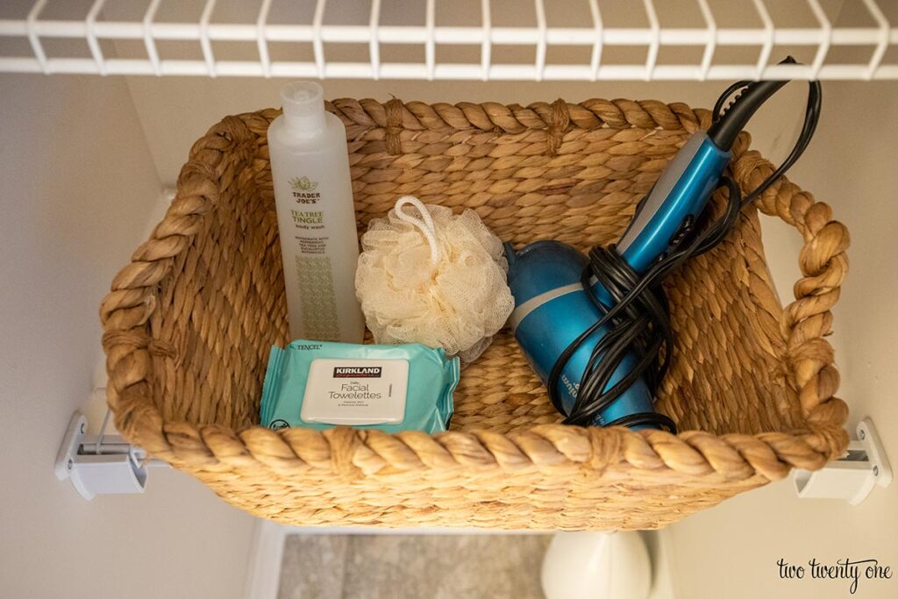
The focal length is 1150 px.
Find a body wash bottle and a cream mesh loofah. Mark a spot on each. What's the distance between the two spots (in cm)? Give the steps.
Body wash bottle: at (314, 218), depth: about 86.8 cm
Cream mesh loofah: at (433, 280), depth: about 89.9 cm
Difference across the image: about 10.0 cm
Depth difference = 89.9 - 86.8 = 3.1 cm
Total distance = sqrt(difference across the image^2 + depth difference^2) = sqrt(10.0^2 + 3.1^2) = 10.5 cm
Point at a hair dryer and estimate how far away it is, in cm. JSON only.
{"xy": [640, 246], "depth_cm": 86.0}
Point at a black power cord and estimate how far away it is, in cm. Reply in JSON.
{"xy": [649, 299], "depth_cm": 86.8}
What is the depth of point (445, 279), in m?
0.894
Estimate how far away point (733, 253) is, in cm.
85.8
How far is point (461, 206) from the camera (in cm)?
95.0
